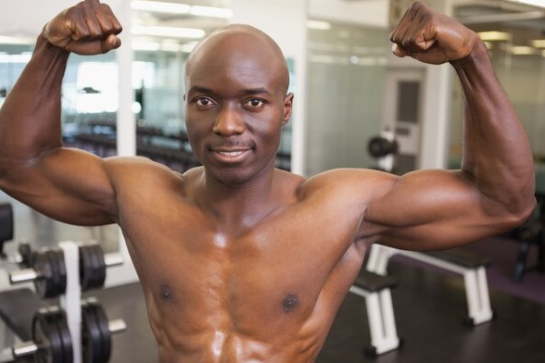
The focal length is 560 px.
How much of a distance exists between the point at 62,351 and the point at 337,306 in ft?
5.33

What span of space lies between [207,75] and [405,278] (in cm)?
411

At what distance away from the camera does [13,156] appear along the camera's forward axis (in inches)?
40.3

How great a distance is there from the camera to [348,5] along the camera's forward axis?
5.71 meters

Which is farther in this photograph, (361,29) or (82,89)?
(361,29)

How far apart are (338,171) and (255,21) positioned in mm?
3783

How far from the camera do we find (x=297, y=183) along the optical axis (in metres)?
1.12

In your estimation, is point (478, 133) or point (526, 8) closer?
point (478, 133)

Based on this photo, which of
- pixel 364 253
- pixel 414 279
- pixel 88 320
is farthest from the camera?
pixel 414 279

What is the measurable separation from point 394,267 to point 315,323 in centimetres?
408

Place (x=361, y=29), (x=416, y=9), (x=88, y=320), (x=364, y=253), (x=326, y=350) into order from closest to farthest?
(x=416, y=9) → (x=364, y=253) → (x=88, y=320) → (x=326, y=350) → (x=361, y=29)

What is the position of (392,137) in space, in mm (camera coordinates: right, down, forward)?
(1057, -388, 4916)

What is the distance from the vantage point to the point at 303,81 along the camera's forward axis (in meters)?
5.14

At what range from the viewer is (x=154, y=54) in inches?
194

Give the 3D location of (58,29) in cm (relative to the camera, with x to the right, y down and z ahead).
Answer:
(-36, -26, 94)

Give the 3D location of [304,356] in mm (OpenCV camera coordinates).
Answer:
(62, 340, 1084)

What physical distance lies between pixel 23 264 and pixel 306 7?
3407 millimetres

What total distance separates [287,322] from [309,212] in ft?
0.68

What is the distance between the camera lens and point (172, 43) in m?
5.06

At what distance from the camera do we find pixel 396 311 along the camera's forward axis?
4009 mm

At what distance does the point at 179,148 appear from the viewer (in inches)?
271

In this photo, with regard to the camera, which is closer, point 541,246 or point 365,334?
point 365,334

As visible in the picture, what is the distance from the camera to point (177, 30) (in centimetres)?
495
